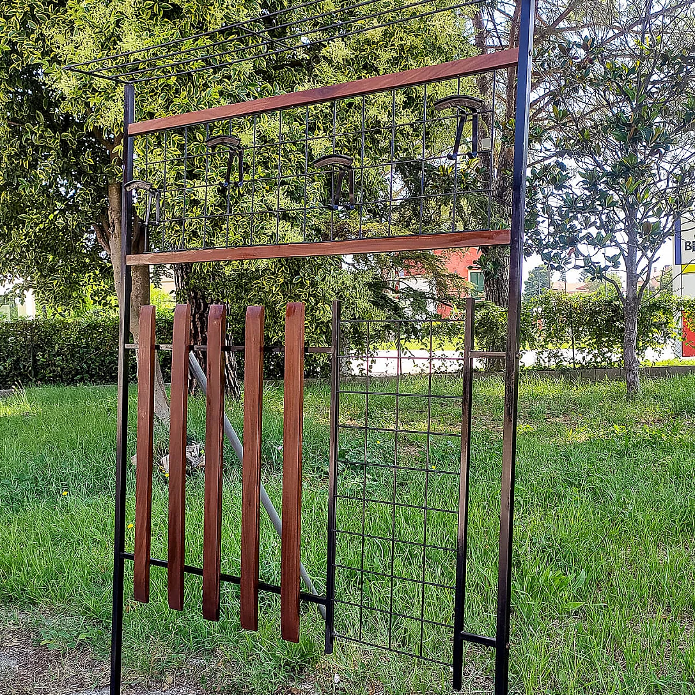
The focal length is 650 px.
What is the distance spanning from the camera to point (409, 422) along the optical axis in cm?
660

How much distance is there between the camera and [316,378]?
9.08m

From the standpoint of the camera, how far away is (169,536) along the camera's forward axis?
220cm

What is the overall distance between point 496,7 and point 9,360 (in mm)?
8667

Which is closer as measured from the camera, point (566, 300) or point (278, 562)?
point (278, 562)

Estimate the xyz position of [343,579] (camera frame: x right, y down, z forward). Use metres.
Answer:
(-0.02, 1.09, 3.05)

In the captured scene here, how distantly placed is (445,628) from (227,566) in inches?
48.8

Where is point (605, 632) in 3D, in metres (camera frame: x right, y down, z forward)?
(1.00, 1.11, 2.50)

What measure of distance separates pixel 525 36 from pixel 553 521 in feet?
8.77

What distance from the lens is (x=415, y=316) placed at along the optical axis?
7918 millimetres

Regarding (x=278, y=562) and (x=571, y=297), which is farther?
(x=571, y=297)

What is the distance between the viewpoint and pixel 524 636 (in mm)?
2531

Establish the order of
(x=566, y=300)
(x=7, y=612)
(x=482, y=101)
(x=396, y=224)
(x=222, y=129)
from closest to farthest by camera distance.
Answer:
(x=482, y=101)
(x=7, y=612)
(x=222, y=129)
(x=396, y=224)
(x=566, y=300)

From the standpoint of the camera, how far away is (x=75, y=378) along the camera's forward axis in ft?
33.0

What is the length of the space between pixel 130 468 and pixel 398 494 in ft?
6.99

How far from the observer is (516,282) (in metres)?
1.63

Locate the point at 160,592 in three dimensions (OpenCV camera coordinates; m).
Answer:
(-0.89, 1.17, 3.13)

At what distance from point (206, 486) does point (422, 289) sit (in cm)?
649

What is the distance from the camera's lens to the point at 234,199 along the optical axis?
177 inches

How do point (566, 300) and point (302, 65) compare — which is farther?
point (566, 300)

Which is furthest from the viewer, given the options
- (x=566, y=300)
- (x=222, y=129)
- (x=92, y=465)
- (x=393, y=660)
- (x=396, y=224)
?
(x=566, y=300)

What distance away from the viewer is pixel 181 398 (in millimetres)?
2277

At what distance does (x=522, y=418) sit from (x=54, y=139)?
5096mm
